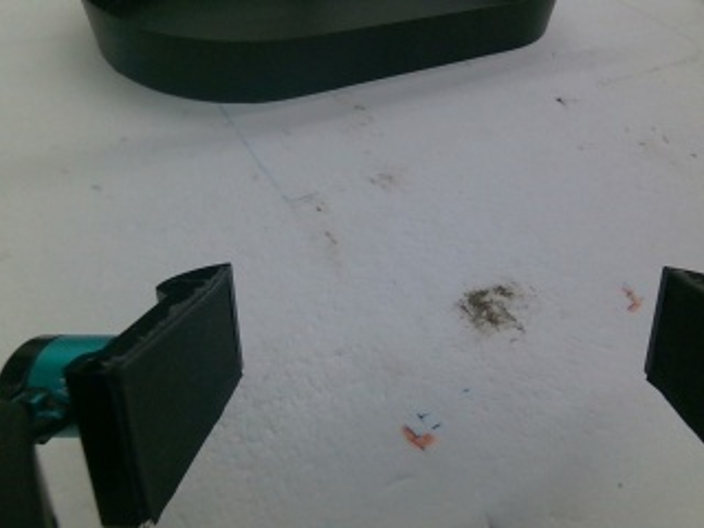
### is the camera less than 0.1 meters away from point <73, 344>
[1] Yes
[2] No
[1]

### From point <97, 443>, how far is point <273, 95>?
[1] 0.201 meters
[2] 0.068 meters
[3] 0.116 meters
[4] 0.346 meters
[1]

### At what distance from the camera does point <639, 126> appear?
[1] 0.245 meters
[2] 1.092 meters
[3] 0.518 meters
[4] 2.302 meters
[1]

### Less than 0.11 meters between the lens and point <273, 95>?
[1] Yes
[2] No
[2]

